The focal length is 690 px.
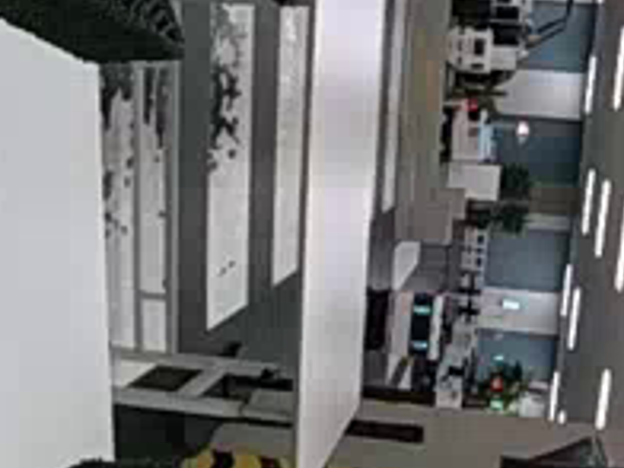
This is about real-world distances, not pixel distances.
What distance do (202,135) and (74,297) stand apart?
1.96 metres

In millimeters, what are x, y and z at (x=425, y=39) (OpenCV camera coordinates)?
(1102, -1875, 6646)

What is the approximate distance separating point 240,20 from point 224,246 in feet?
2.90

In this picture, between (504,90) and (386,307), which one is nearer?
(386,307)

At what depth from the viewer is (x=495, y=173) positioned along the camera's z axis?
1021.1 centimetres

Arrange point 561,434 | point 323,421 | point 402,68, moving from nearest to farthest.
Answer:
point 323,421
point 561,434
point 402,68

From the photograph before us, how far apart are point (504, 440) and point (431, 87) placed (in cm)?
464.2

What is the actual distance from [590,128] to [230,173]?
8680 mm

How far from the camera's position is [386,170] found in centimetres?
607.8

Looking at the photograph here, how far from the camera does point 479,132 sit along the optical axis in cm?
870.9

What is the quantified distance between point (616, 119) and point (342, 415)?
8902 millimetres

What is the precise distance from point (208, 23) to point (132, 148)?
0.67m

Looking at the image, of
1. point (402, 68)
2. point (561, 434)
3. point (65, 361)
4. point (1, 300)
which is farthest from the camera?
point (402, 68)

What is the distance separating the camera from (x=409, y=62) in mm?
6548

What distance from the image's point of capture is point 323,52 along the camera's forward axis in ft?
4.33

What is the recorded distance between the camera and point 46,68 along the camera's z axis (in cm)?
59.6

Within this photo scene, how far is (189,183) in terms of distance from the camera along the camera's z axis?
2.51 meters

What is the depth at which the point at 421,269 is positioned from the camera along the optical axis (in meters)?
9.23

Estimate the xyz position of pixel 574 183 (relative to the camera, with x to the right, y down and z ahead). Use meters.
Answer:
(4.193, -0.829, 10.561)

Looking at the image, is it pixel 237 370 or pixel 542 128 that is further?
pixel 542 128

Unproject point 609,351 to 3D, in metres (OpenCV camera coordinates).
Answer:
(3.602, 1.433, 7.867)

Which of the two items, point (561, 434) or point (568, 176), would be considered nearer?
point (561, 434)

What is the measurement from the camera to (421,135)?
22.382 feet
